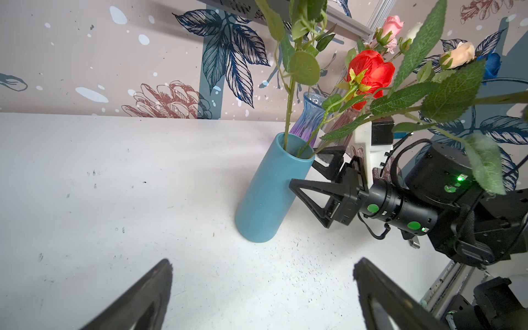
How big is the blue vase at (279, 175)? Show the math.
Actual size ~ 21.9 cm
Edges: (247, 239), (299, 137)
Size in the image = sqrt((299 - 247)**2 + (239 - 137)**2) = 114 px
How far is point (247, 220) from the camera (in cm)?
36.6
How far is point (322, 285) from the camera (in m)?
0.376
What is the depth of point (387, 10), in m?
0.719
